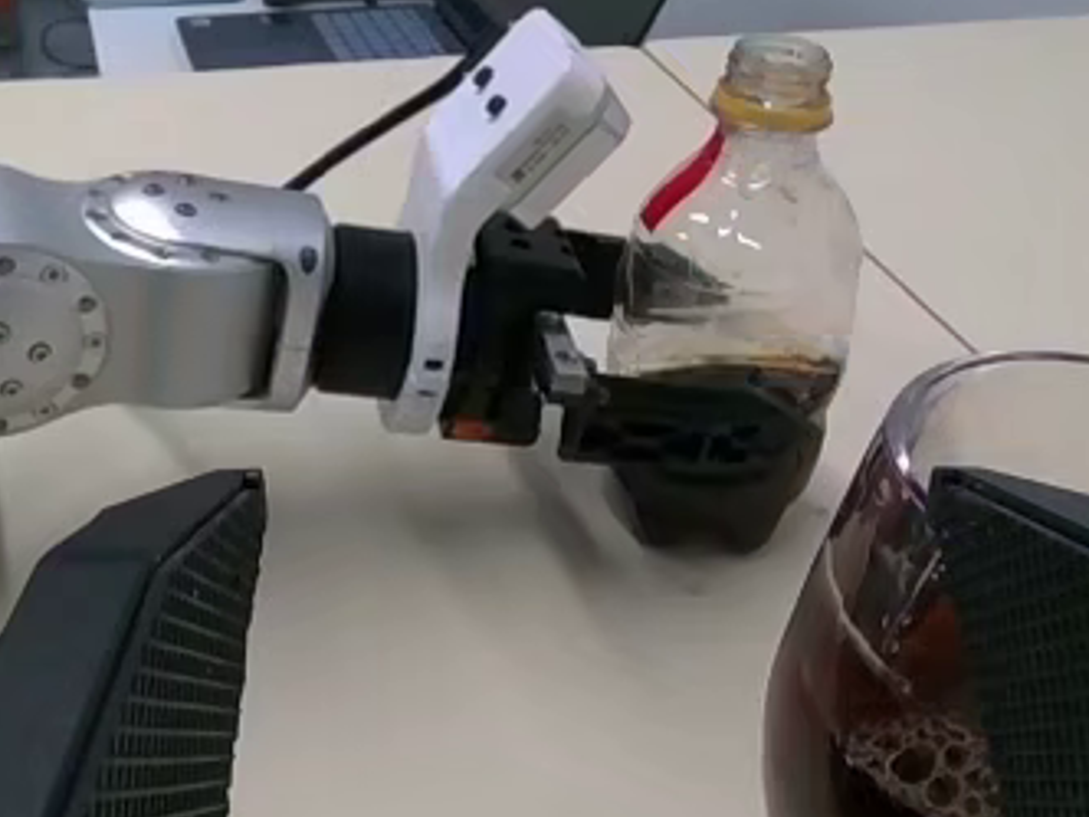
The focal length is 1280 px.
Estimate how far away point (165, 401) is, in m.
0.341
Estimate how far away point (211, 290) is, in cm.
32.5
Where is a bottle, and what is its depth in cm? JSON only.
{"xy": [739, 270], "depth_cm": 34.5}
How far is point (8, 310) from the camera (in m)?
0.302
